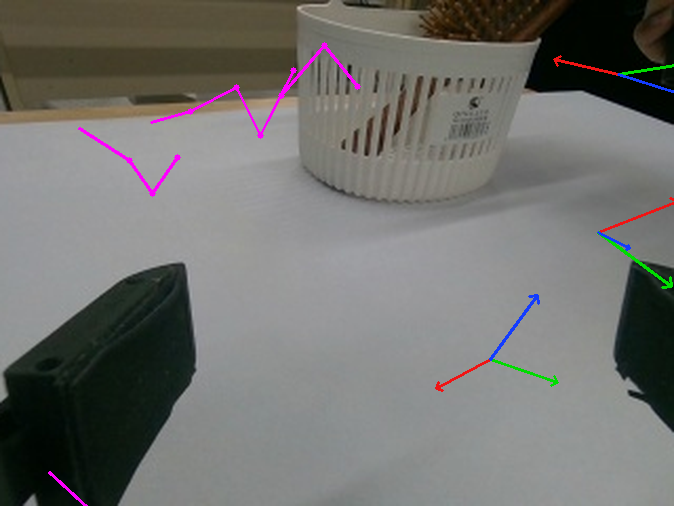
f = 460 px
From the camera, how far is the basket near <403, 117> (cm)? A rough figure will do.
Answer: 26 centimetres
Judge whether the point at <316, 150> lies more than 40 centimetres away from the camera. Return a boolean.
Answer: False
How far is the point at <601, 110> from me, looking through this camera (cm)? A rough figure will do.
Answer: 55 centimetres
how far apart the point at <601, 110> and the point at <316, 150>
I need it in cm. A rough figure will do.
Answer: 43 centimetres
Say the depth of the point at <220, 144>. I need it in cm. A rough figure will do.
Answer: 36 centimetres
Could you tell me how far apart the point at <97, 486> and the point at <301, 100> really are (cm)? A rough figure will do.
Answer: 27 centimetres
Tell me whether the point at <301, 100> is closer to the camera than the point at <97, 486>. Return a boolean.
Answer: False
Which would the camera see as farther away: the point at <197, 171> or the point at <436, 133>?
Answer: The point at <197, 171>
